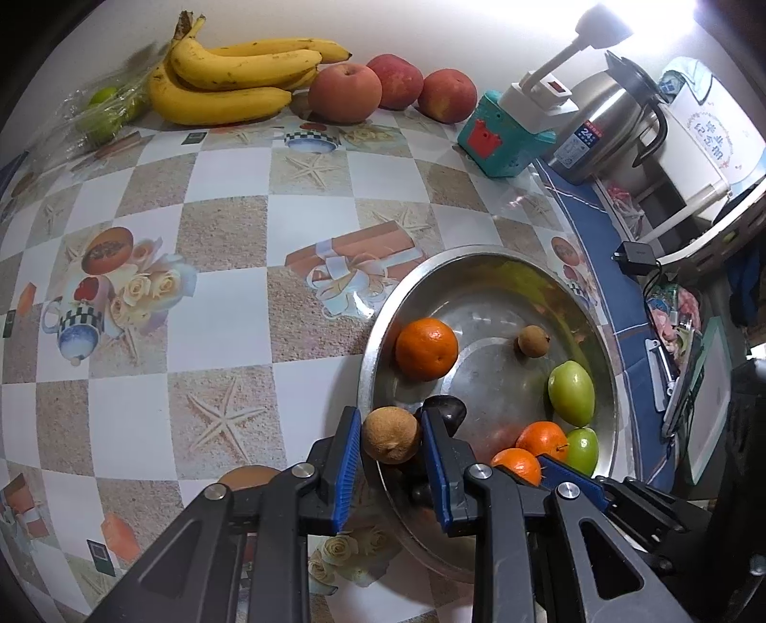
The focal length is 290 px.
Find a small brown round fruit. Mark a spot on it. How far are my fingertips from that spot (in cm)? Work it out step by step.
Where the fingertips would meet: pixel (387, 414), depth ≈ 13.1 cm
Small brown round fruit: pixel (389, 429), depth ≈ 11.7 cm
Ahead = object depth - fingertip depth = 11.7 - 13.1 = -1.4 cm
Right of the fingertips ≈ 0.1 cm
Down from the fingertips ≈ 0.3 cm
Straight-line distance = sqrt(ahead^2 + right^2 + down^2) = sqrt((-1.4)^2 + 0.1^2 + 0.3^2) = 1.4 cm
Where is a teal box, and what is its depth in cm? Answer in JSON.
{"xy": [493, 139], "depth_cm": 24.7}
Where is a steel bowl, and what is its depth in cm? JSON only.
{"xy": [488, 293], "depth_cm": 21.4}
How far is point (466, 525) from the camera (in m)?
0.07
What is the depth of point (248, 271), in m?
0.17
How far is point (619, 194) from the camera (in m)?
0.43
